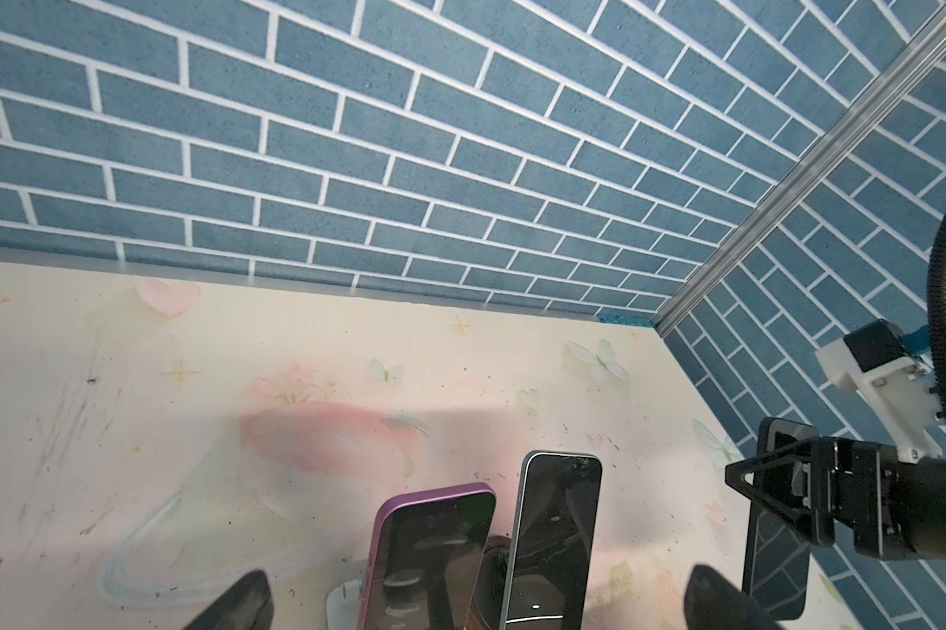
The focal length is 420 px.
**fingertips to the white stand located at [343, 602], forward component along the gripper's axis only (millimeters)? A rough figure will do. Don't use digits.**
One hundred thirty-six millimetres.

**So is the white stand located at [343, 602] left of the fingers, or right of them?**
Left.

**What lateral correction lines the TCP up with the purple phone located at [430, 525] (millimeters)? A rough figure will do. Don't use digits.**
Twenty-five millimetres left.

**How far forward along the approach axis does the purple phone sit relative to the gripper's fingertips (millimeters)? A rough figure will do. Don't use digits.**
Ninety-three millimetres.

**Looking at the wrist camera feed, what's the up/down separation between the white stand located at [343, 602] and the gripper's pointing line (millimeters)? A rough figure will do. Don't use digits.**
Two hundred twenty-five millimetres down.

